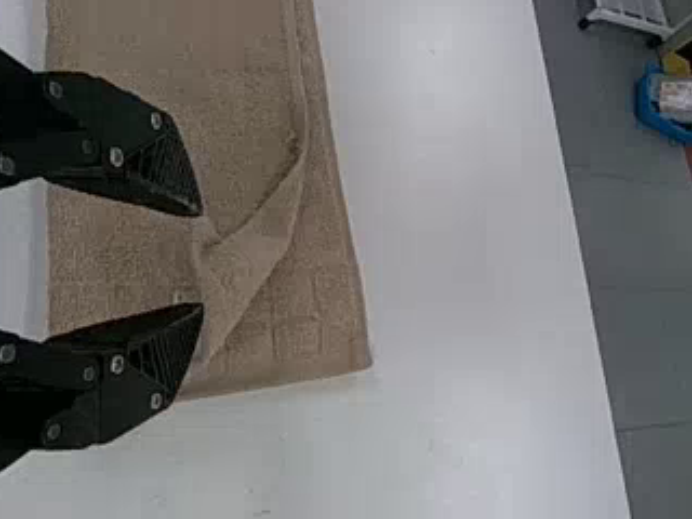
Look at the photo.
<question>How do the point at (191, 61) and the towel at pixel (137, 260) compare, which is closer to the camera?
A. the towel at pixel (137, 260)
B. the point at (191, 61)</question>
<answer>A</answer>
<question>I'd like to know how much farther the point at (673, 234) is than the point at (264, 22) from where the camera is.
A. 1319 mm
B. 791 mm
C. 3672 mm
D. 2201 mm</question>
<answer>A</answer>
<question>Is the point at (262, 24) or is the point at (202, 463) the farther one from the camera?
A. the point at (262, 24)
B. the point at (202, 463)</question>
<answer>A</answer>
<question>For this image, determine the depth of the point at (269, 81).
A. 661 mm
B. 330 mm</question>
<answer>B</answer>
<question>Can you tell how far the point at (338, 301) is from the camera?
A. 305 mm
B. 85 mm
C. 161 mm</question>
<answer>A</answer>
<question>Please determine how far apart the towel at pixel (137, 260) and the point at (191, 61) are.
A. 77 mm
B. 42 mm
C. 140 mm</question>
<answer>C</answer>
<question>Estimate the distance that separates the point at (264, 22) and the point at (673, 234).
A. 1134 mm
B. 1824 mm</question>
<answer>B</answer>
